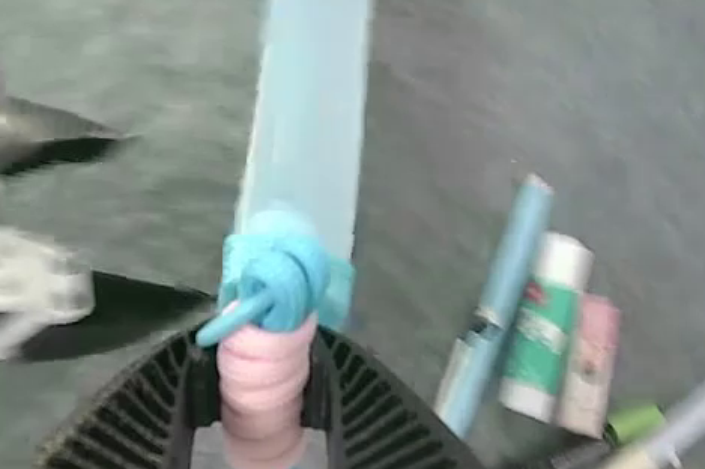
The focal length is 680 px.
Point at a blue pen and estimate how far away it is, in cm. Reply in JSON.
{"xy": [477, 350], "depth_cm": 31.7}
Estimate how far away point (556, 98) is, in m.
0.342
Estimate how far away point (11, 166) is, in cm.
23.1
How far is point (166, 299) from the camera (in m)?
0.239
